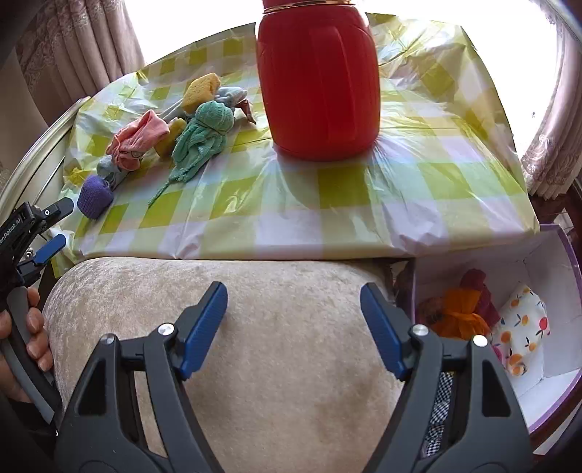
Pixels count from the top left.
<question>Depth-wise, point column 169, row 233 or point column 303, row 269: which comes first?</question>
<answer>point column 303, row 269</answer>
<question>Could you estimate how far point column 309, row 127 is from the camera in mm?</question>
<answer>200 mm</answer>
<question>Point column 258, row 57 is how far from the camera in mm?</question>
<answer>174 mm</answer>
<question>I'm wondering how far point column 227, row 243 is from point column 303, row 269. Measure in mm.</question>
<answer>77 mm</answer>
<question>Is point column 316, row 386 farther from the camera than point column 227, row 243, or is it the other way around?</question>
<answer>point column 227, row 243</answer>
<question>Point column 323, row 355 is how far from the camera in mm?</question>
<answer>101 mm</answer>
